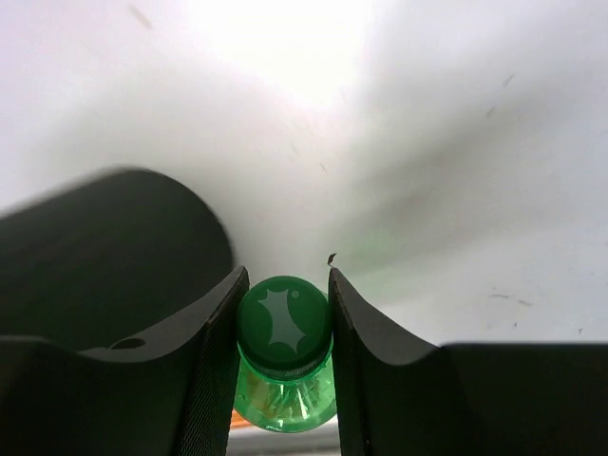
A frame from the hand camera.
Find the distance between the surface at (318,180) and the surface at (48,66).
259 millimeters
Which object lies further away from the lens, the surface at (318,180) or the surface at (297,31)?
the surface at (318,180)
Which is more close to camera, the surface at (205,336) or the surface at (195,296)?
the surface at (205,336)
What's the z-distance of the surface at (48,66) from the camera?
325 millimeters
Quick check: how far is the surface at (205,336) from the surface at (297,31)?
247 millimeters
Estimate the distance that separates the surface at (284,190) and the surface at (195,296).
118 millimeters
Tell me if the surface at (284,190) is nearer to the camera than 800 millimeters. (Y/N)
Y
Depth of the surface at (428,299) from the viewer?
351 millimeters
